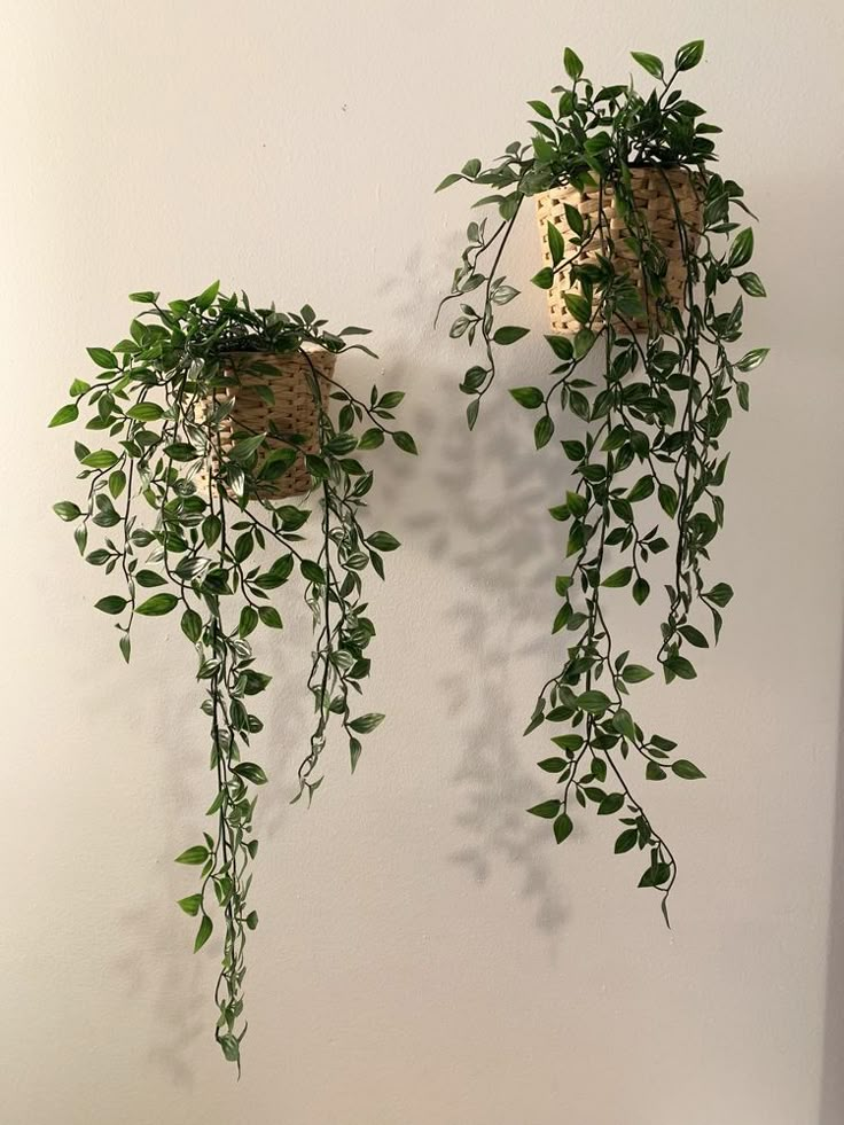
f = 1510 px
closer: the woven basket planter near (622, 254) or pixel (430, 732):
the woven basket planter near (622, 254)
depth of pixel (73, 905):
4.3 feet
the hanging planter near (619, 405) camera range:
3.7 feet
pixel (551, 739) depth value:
4.0 feet
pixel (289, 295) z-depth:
4.1 feet
